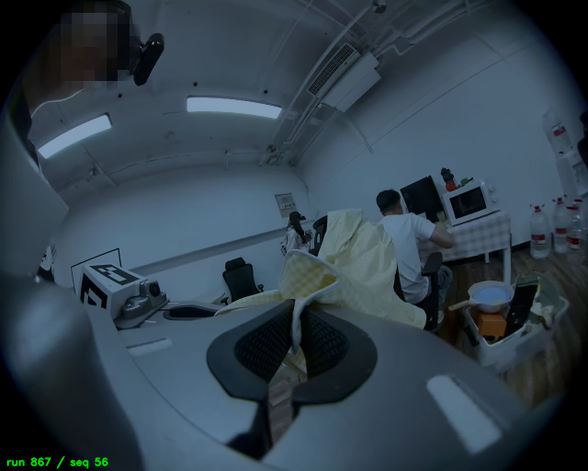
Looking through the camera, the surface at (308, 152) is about 306 centimeters away.
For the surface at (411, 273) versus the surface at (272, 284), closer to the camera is the surface at (411, 273).
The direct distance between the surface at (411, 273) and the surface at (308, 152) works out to 323 centimeters.
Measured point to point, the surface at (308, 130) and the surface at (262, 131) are 106 centimeters apart.
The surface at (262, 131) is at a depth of 238 centimeters.
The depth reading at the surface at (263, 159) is 282 centimeters.
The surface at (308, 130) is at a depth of 272 centimeters.
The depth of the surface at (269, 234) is 280 centimeters.
